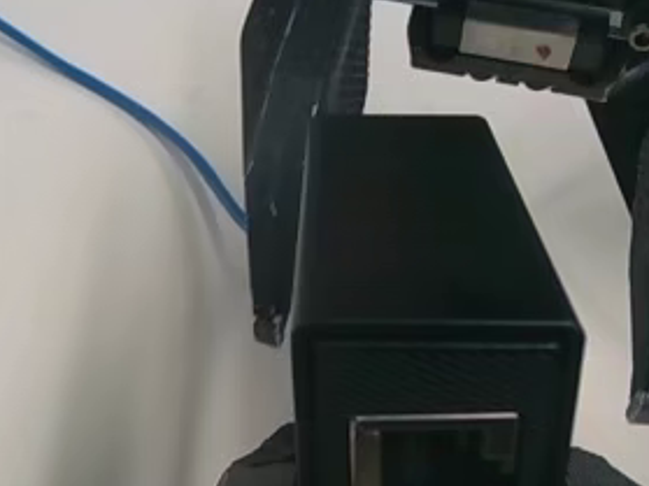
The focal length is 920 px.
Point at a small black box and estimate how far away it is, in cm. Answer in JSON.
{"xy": [438, 333], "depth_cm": 6.6}
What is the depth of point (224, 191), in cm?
34.3
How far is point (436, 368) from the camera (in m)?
0.067
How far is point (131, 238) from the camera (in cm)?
31.8
